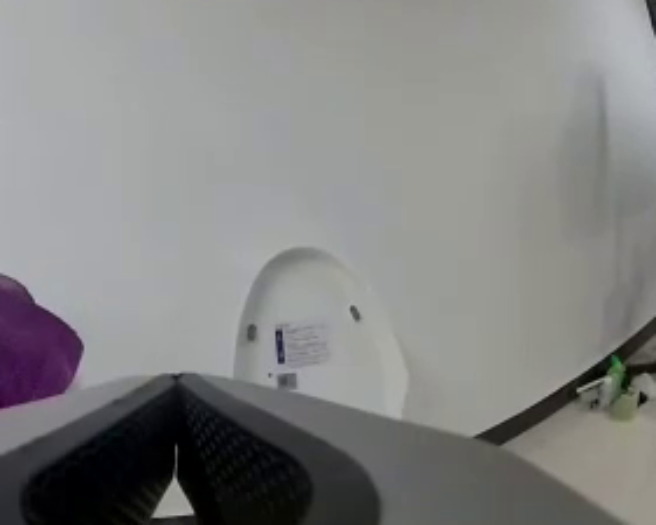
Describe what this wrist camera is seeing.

The view is mostly a plain, pale surface, with a white rounded object in the lower middle that has a printed label and two small grey pads on it. Something purple shows at the left edge, and a few small items, some of them green, sit beyond a dark curved edge at the right. The grey and black gripper fills the bottom of the view.

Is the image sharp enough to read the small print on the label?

No, it's too blurry.

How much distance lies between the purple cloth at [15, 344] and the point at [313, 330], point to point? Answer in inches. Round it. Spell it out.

thirty-one inches

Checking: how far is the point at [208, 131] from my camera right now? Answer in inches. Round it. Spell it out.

thirty-three inches

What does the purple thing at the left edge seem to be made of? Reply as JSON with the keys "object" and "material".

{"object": "purple thing at the left edge", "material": "fabric"}

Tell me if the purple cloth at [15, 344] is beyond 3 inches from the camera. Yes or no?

yes

